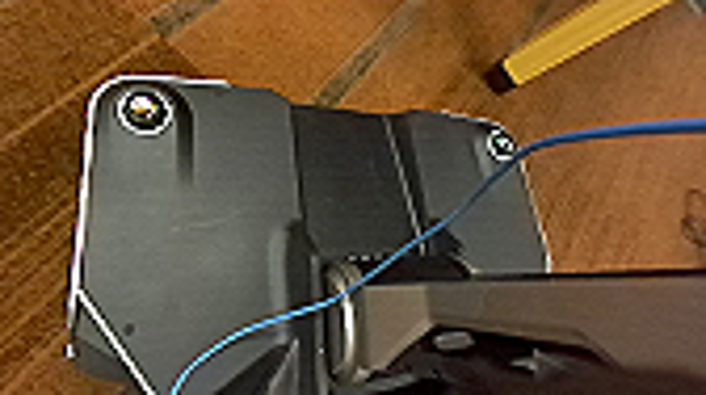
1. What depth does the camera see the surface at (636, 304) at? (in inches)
6.8
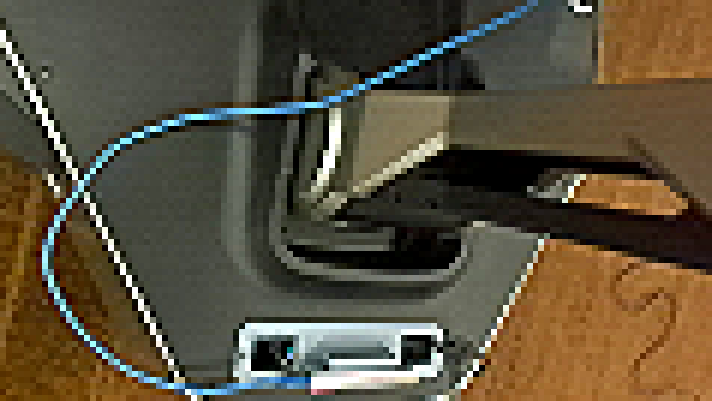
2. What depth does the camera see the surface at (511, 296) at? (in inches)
24.6
